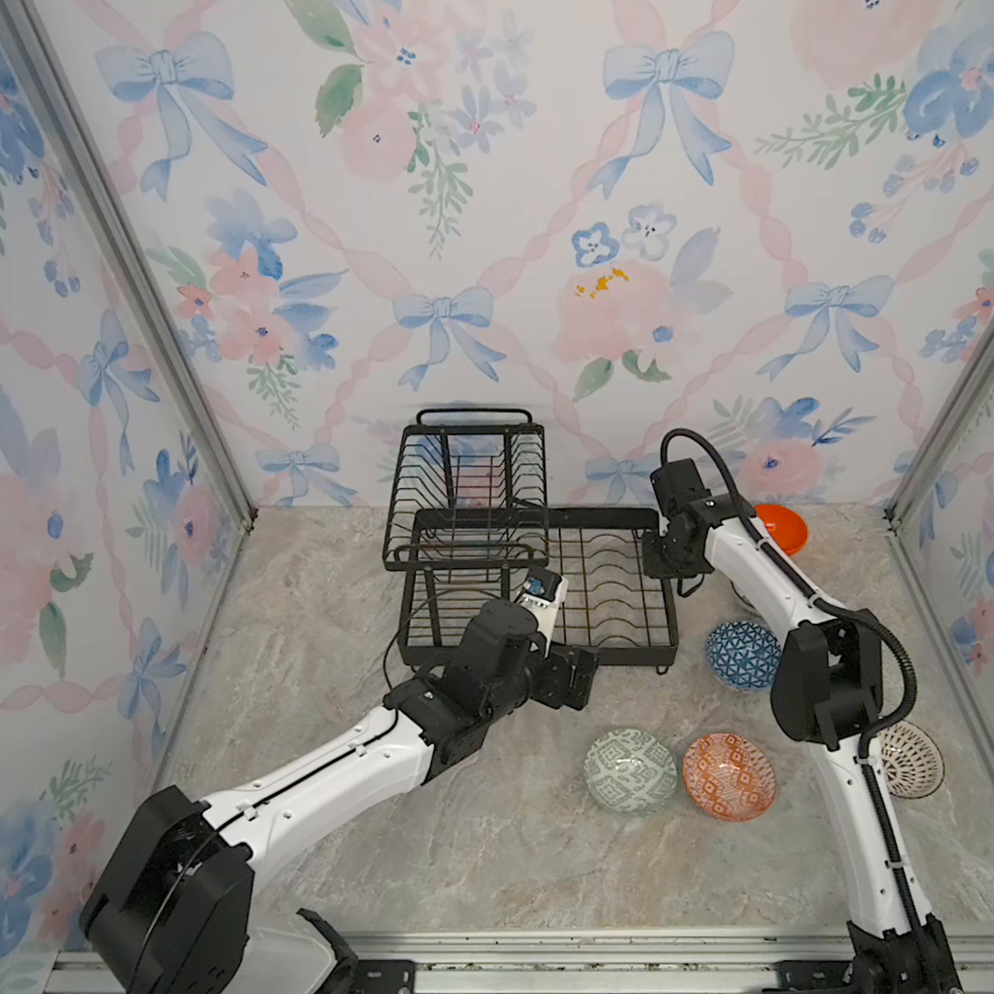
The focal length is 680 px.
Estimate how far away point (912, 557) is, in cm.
122.0
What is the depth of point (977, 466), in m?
1.055
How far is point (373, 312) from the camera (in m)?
0.975
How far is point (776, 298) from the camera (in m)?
0.959
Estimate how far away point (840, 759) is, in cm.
67.5
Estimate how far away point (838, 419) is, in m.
1.117
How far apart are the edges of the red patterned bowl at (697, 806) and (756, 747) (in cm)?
10.8
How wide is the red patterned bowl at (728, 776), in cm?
12.1
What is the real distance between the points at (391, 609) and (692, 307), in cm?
63.6
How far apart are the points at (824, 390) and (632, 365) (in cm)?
30.5
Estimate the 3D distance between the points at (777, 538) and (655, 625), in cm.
26.5
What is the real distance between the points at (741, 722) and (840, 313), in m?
0.598
